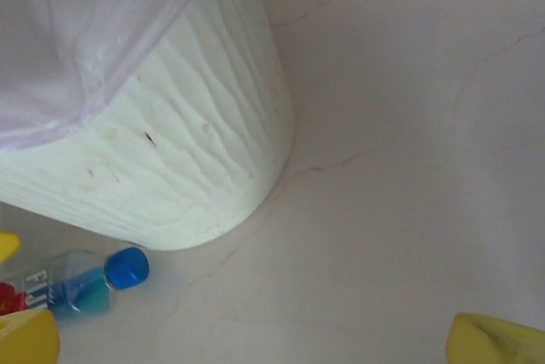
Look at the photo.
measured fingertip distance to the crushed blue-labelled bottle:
294 millimetres
